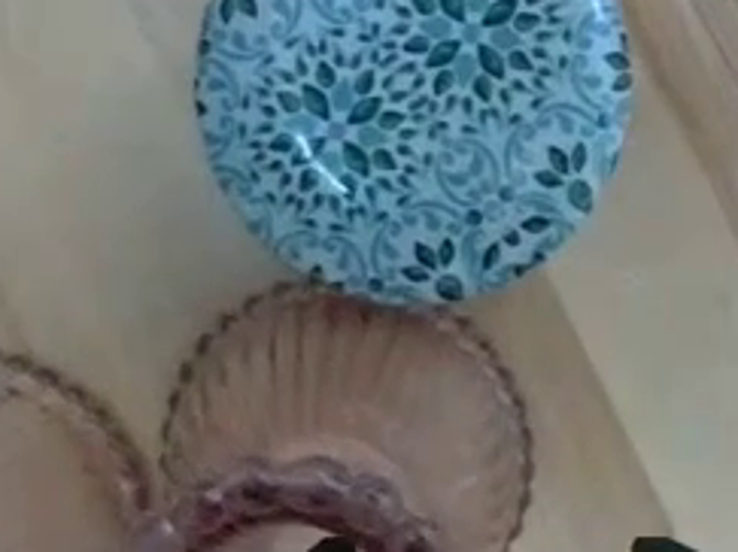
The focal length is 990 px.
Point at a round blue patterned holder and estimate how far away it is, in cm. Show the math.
Pixel: (414, 80)
Edge pixels: (195, 92), (630, 92)
Apparent size = 630 - 195 = 435 px
True size ≈ 6.1 cm
Distance = focal length × true size / apparent size = 990 × 6.1 / 435 = 13.9 cm
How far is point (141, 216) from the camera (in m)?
0.18
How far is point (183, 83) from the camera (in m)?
0.18
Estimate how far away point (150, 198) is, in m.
0.18
